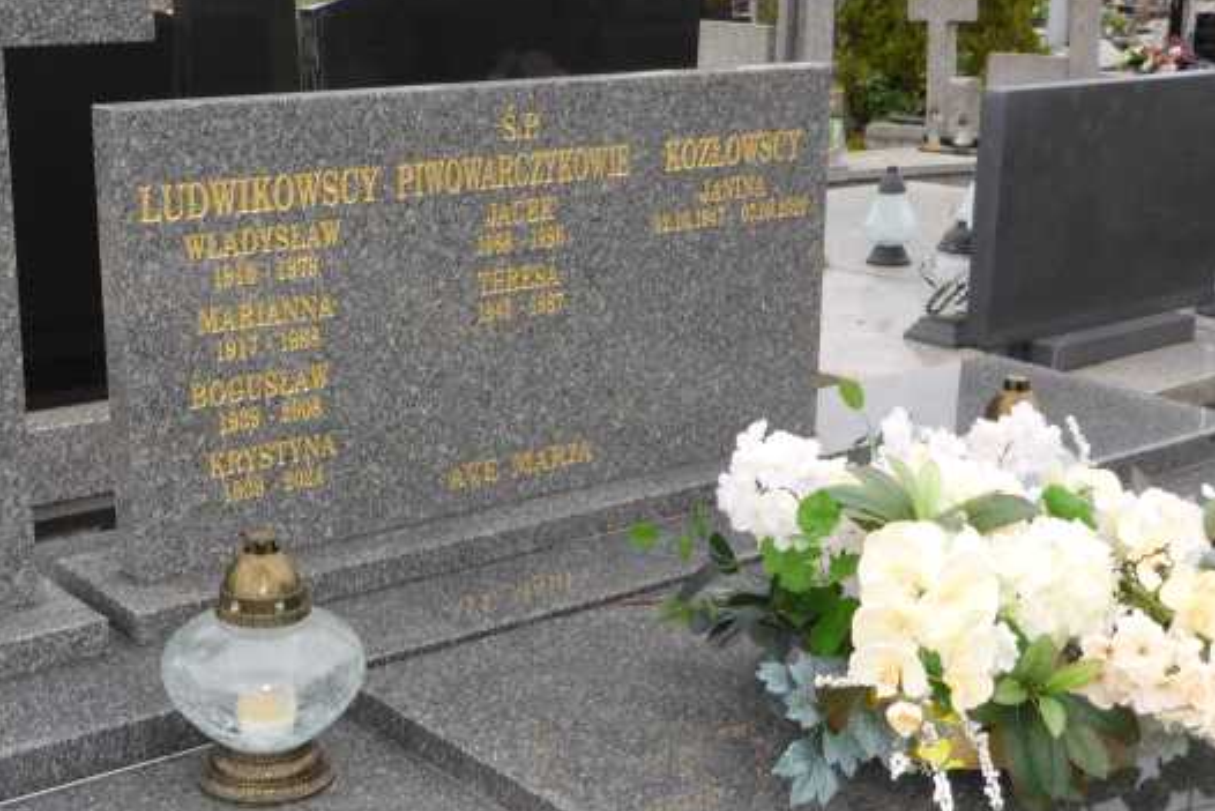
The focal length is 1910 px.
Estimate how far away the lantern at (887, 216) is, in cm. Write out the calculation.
Edge pixels: (892, 165), (888, 269)
True span ≈ 28.6 cm
Span in the image = √((892 - 888)² + (269 - 165)²) = 104 px
Distance = focal length · true span / span in the image = 1910 · 28.6 / 104 = 525.2 cm
